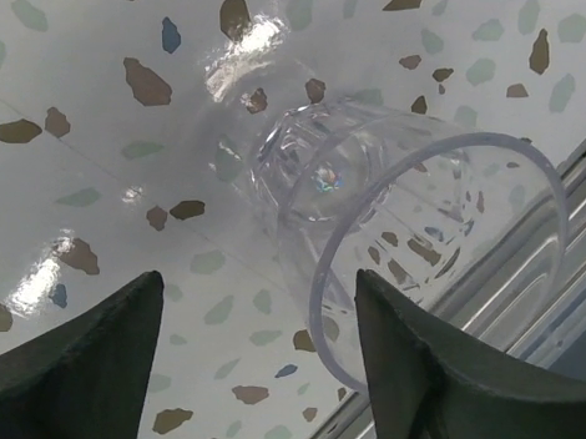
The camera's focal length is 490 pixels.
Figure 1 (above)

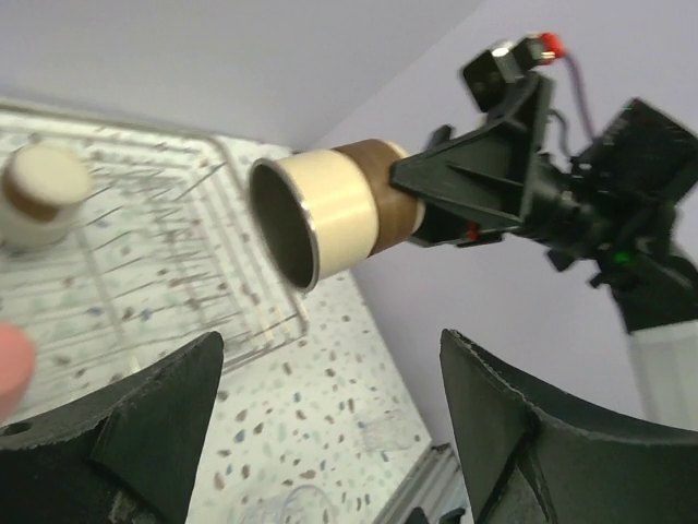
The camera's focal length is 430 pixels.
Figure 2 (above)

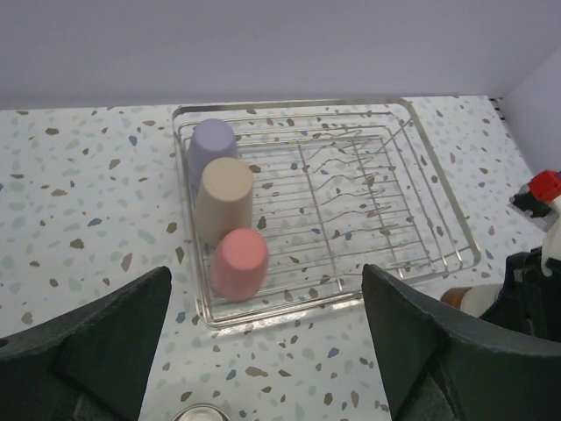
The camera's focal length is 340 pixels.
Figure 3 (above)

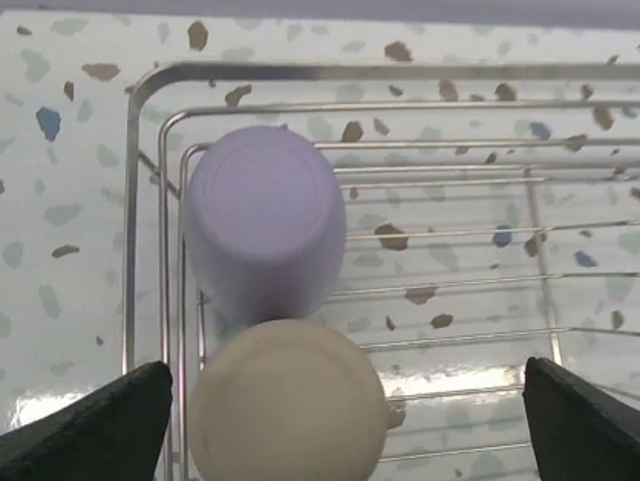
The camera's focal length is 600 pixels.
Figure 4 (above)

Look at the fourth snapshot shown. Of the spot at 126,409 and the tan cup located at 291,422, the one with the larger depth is the tan cup located at 291,422.
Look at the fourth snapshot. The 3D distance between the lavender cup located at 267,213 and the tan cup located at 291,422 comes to 8 centimetres.
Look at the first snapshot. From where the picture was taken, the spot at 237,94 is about 18 centimetres away.
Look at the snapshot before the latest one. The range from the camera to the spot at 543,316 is 26 centimetres.
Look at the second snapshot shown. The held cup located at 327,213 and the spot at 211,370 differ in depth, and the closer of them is the spot at 211,370.
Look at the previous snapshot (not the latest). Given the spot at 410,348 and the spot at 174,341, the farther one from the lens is the spot at 174,341.
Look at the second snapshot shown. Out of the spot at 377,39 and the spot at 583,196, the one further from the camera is the spot at 377,39.
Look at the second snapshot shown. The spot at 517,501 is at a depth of 8 centimetres.
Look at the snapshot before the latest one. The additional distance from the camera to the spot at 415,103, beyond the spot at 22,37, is 30 centimetres.
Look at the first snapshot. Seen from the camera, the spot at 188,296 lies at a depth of 21 centimetres.
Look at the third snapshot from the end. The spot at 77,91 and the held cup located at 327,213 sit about 52 centimetres from each other.
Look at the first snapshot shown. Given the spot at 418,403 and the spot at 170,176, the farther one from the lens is the spot at 170,176.
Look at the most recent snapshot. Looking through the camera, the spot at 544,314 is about 35 centimetres away.
